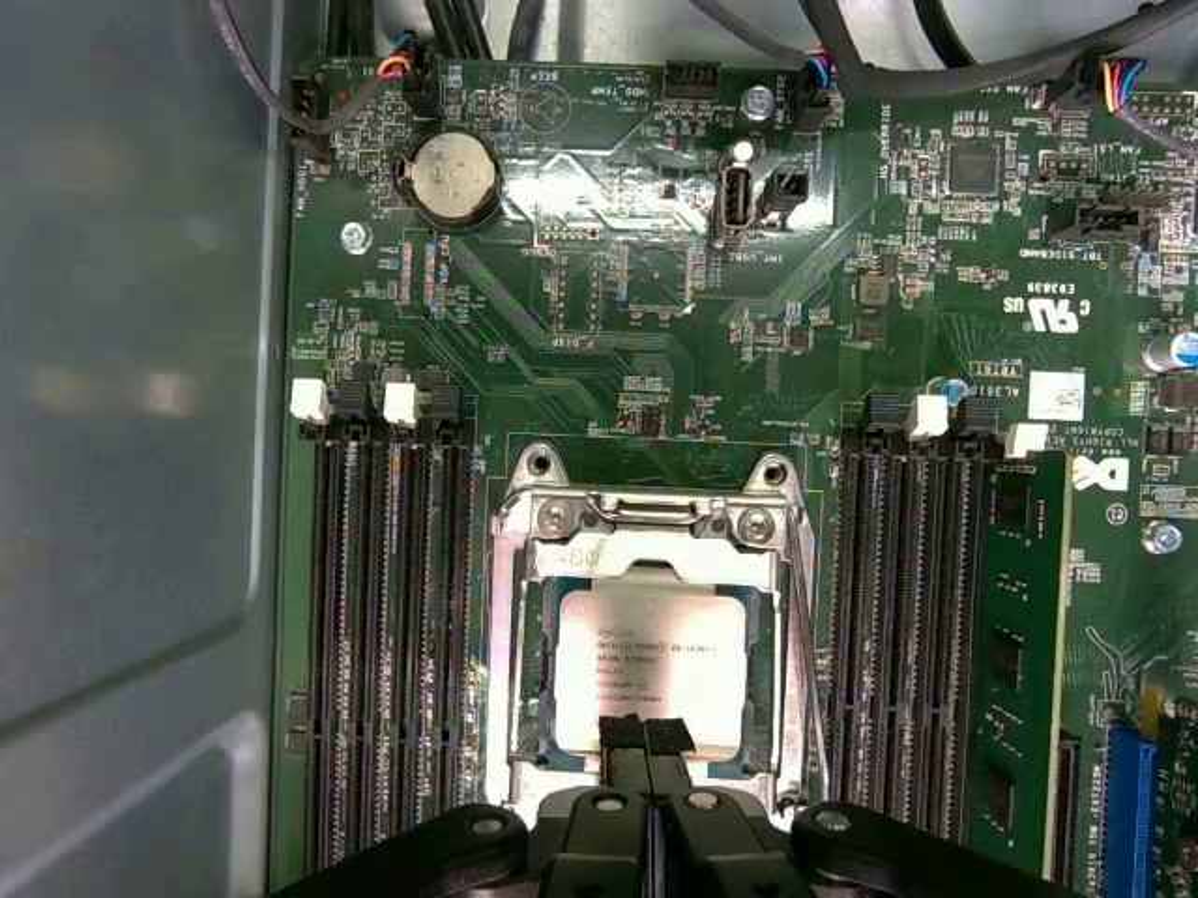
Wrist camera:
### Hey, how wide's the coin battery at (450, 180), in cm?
2.1

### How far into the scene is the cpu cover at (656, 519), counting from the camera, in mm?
172

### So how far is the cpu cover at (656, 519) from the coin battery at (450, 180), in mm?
92

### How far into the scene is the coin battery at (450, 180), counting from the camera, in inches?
6.7

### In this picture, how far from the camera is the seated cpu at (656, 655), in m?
0.169

